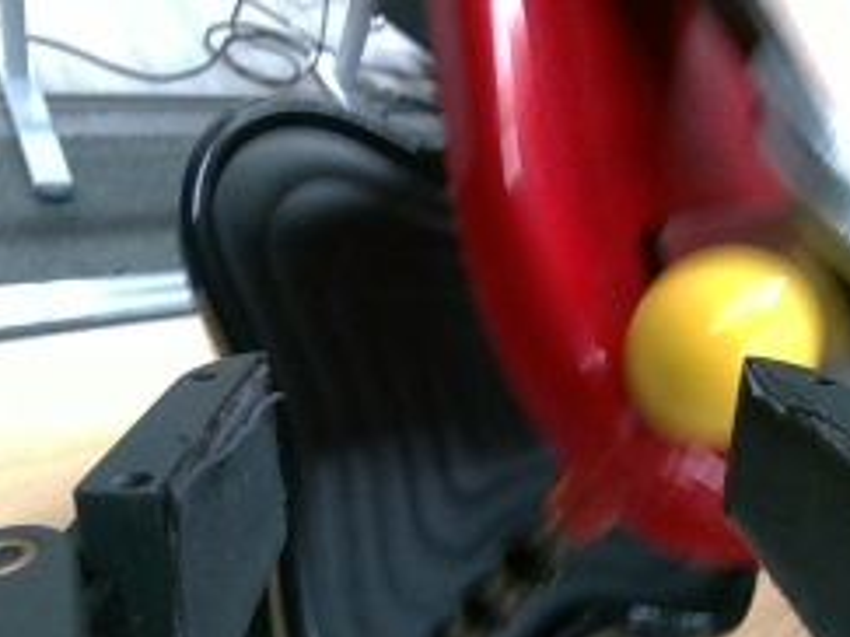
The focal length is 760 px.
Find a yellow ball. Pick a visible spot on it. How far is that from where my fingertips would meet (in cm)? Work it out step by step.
Where the fingertips would meet: pixel (526, 433), depth ≈ 11.2 cm
Yellow ball: pixel (732, 330), depth ≈ 12.3 cm
Ahead = object depth - fingertip depth = 12.3 - 11.2 = 1.1 cm
Right of the fingertips ≈ 3.5 cm
Down from the fingertips ≈ -1.6 cm
Straight-line distance = √(ahead² + right² + down²) = √(1.1² + 3.5² + (-1.6)²) = 4.0 cm
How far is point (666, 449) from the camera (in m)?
0.139
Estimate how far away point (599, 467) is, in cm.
14.4
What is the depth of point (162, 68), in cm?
177.1
